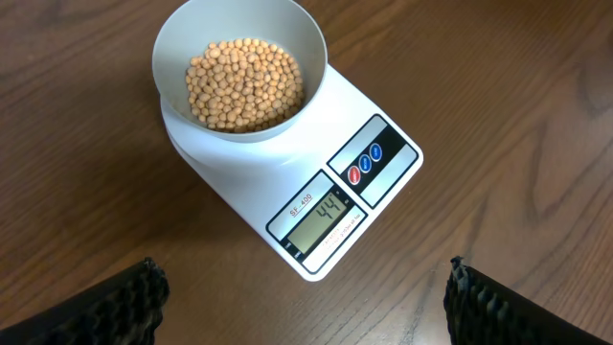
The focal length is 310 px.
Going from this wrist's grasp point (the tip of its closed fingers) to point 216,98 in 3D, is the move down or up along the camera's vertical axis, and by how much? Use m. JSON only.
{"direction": "up", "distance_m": 0.091}

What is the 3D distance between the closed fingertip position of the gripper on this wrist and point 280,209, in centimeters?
15.6

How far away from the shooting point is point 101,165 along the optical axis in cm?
26.9

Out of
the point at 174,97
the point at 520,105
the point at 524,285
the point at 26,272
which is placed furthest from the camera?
the point at 520,105

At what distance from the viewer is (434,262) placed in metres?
0.27

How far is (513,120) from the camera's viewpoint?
315mm

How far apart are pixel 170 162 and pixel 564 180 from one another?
14.72 inches

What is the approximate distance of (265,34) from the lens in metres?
0.26

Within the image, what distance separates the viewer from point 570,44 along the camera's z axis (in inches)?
13.66

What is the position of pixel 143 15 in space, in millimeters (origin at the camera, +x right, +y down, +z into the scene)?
(-170, -160, 314)

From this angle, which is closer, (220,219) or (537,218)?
(220,219)

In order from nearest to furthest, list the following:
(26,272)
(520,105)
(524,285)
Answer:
(26,272), (524,285), (520,105)

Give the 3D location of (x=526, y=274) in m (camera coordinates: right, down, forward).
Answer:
(0.192, 0.090, 0.273)

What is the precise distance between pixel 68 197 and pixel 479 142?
377mm

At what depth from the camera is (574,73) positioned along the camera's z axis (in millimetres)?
336

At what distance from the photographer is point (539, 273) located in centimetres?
27.4

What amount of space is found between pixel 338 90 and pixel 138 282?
0.23 m

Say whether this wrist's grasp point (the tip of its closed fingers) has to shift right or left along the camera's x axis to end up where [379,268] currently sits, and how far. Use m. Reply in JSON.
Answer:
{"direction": "right", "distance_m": 0.060}

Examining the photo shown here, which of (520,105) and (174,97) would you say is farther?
(520,105)

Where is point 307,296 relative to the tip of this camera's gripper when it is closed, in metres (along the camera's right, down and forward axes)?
(0.000, 0.067, 0.158)

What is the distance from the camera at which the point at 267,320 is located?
246mm

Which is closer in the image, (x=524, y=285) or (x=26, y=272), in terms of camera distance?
(x=26, y=272)

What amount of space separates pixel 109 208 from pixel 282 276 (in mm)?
156

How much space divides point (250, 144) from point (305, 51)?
0.09m

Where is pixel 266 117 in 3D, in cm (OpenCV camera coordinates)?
(-3.3, -4.3, 24.3)

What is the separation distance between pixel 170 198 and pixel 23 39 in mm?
218

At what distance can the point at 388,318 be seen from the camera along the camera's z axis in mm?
254
